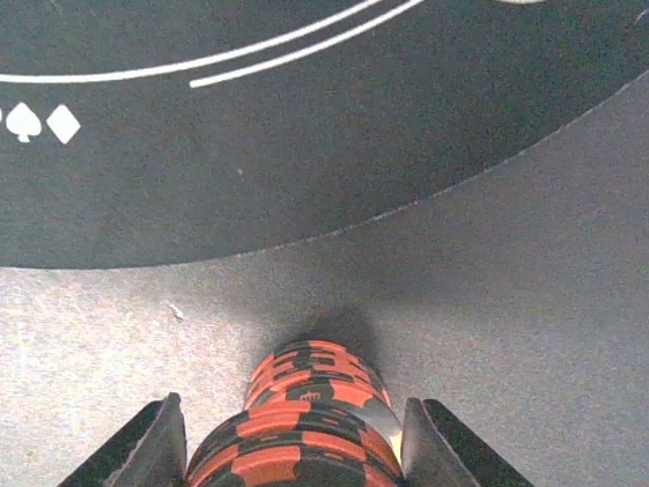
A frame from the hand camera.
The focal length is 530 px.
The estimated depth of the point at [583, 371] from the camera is 6.2 inches.
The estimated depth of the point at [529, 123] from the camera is 5.6 inches.
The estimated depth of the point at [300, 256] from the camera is 5.7 inches.
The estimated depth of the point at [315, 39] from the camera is 5.3 inches.
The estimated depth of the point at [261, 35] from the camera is 5.2 inches.
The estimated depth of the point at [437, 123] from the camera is 5.5 inches.
